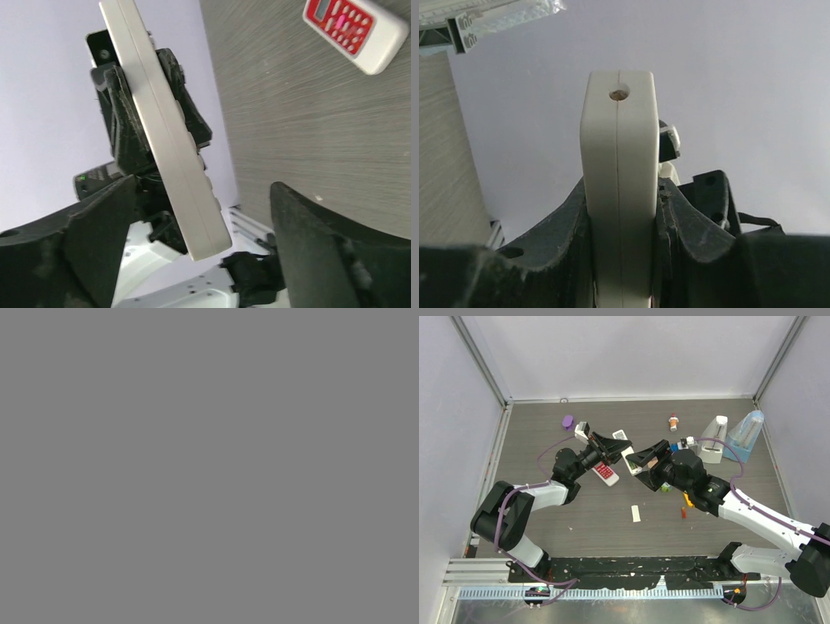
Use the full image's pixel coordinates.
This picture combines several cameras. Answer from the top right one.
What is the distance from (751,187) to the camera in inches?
33.08

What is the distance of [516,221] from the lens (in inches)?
31.53

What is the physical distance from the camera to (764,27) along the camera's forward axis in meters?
0.737

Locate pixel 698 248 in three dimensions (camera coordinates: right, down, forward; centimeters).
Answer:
(1.6, 2.0, 7.7)

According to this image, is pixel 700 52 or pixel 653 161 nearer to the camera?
pixel 653 161

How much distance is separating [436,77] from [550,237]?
59.6cm

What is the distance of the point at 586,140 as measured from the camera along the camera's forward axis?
0.295 feet

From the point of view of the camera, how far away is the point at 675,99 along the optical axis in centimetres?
76.3

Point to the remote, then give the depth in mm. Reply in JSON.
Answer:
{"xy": [618, 163], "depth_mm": 93}

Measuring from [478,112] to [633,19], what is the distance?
0.361 metres

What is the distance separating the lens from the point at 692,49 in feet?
2.416

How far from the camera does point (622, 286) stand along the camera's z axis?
121 millimetres

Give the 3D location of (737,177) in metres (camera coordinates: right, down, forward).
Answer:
(0.261, 0.053, 0.829)

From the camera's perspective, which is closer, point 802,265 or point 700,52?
point 802,265

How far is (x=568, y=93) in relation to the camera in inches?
28.92

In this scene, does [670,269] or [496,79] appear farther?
[496,79]

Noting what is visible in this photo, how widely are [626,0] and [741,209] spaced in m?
0.536

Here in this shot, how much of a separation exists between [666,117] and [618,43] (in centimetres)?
18.4
